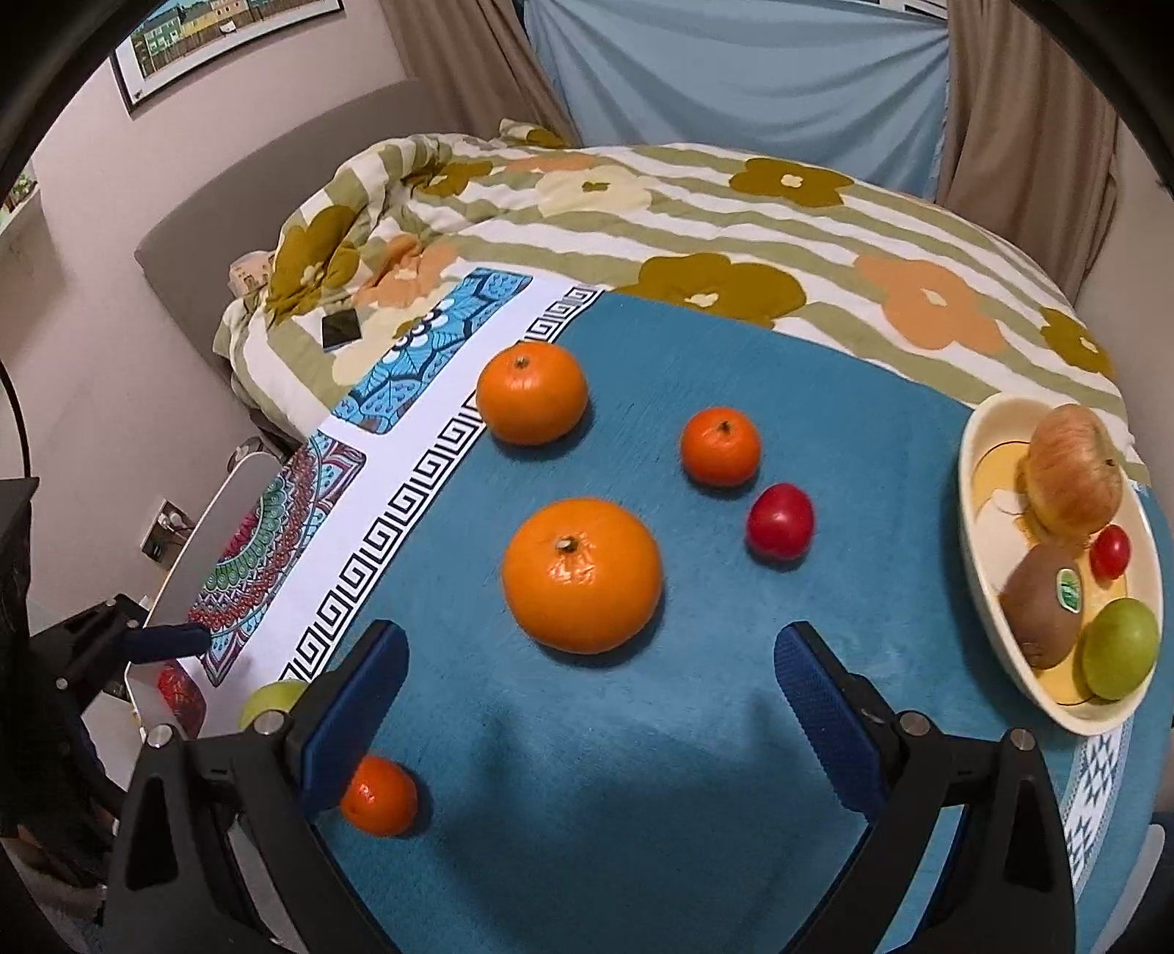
- Size comparison in the real world: which is bigger, the red fruit at pixel (780,522) or the large orange at pixel (582,574)?
- the large orange
- When the large orange at pixel (582,574) is moved to the red fruit at pixel (780,522), does it go right or left in the photo?
- right
- Pick the dark phone as your reference: is the red fruit at pixel (780,522) to the left or to the right in the frame?
- right
- The red fruit at pixel (780,522) doesn't move, so does the dark phone have to travel farther from the camera or closer to the camera to get to it?
- closer
- If the robot picked up the large orange at pixel (582,574) and set it down at the dark phone, would the object move farther from the camera or closer to the camera?
- farther
